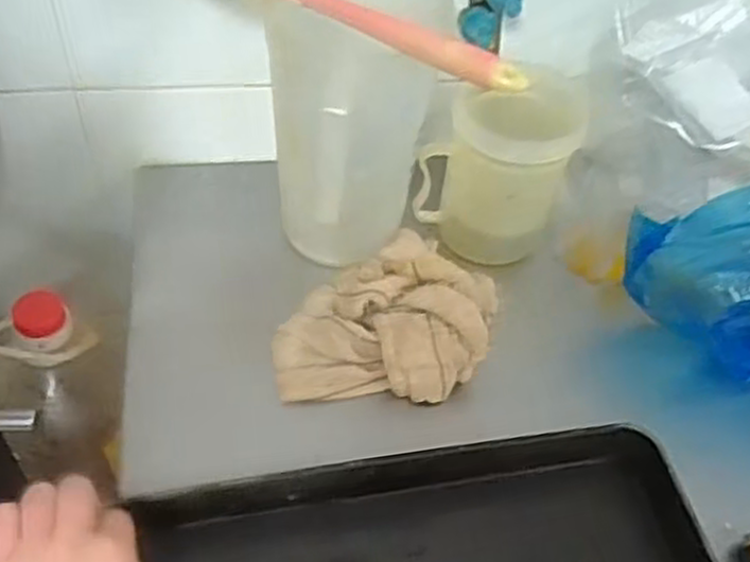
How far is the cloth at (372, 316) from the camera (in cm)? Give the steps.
Edge pixels: (274, 336), (490, 336)
Actual size ≈ 16.9 cm
Size in pixels = 490 - 274 = 216 px
Focal length ≈ 810 px
Distance = focal length · actual size / size in pixels = 810 · 16.9 / 216 = 63.4 cm
